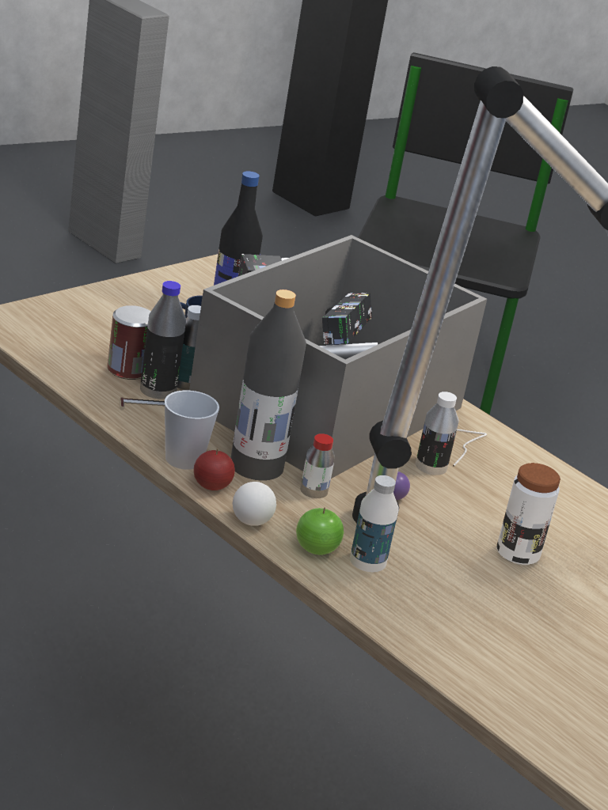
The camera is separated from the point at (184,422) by 2.46 m.
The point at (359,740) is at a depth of 3.02 m.
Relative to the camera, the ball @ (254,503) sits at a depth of 2.37 m.
